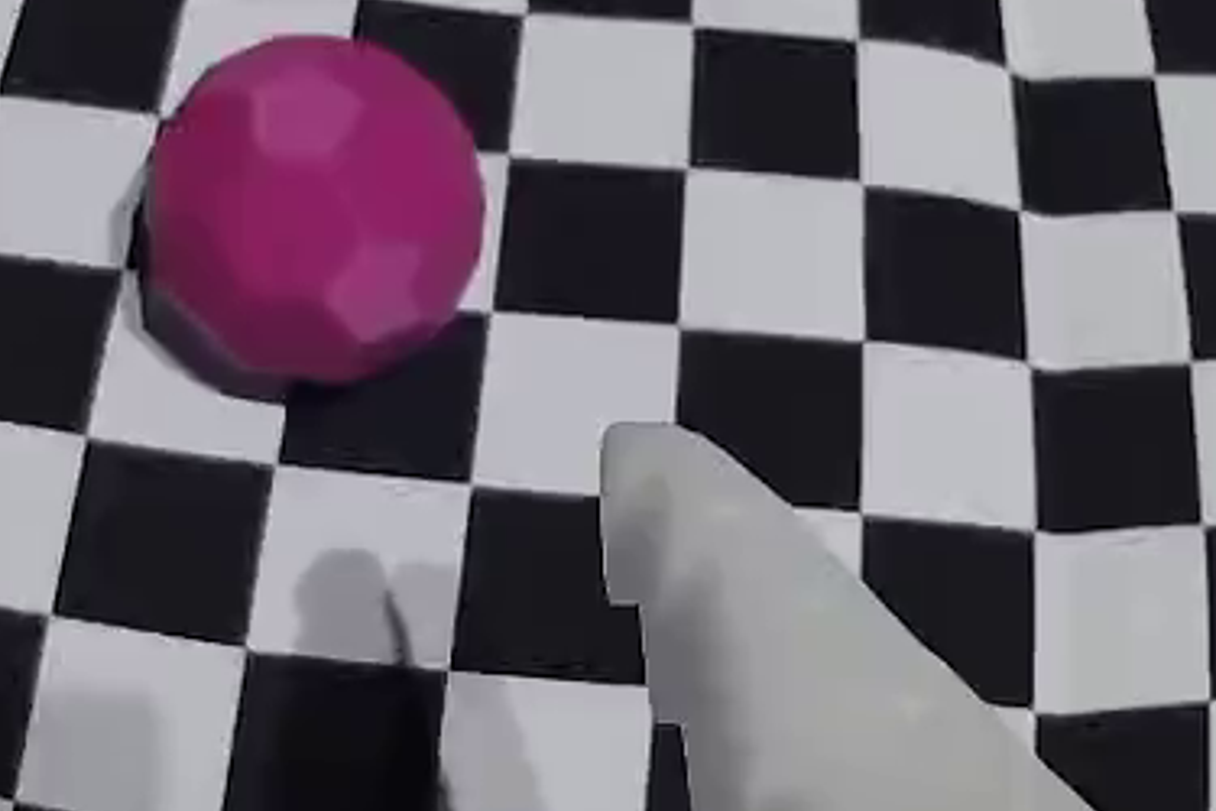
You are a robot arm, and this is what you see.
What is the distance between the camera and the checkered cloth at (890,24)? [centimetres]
21.1

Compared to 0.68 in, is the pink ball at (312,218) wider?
Yep.

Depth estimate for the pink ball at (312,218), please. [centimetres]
16.3

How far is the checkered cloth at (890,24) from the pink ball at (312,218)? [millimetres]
85

